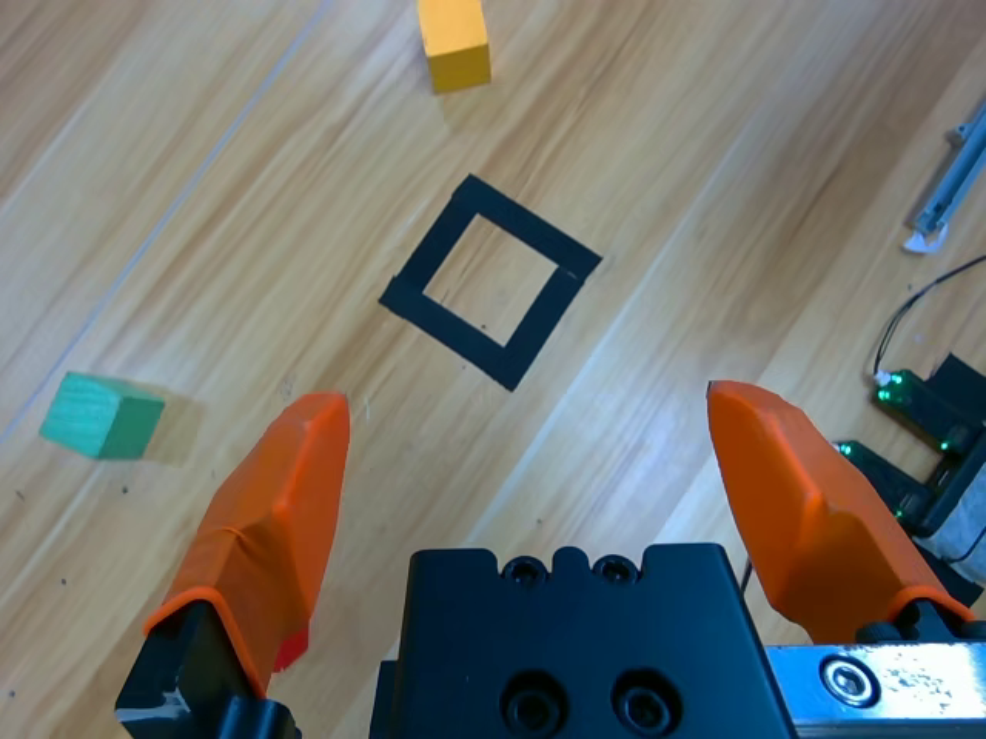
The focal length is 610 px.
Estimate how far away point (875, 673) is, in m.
0.07
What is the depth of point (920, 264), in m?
0.37
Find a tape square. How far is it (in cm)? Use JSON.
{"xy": [427, 240], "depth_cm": 38.8}
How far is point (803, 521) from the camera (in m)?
0.10
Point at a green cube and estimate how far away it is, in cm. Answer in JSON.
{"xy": [102, 416], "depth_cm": 34.4}
